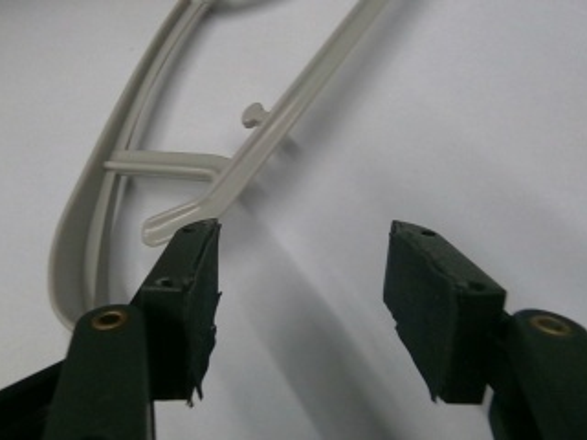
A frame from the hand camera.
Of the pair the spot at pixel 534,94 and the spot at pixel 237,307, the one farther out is the spot at pixel 534,94.
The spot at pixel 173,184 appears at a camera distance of 16.0 cm.
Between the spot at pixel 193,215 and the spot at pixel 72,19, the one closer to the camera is the spot at pixel 193,215.
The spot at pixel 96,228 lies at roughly 15.0 cm from the camera.
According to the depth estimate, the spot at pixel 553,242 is 13.5 cm from the camera.
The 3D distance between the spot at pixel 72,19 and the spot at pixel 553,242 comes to 25.0 cm.
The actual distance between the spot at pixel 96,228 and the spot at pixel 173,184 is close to 3.5 cm.
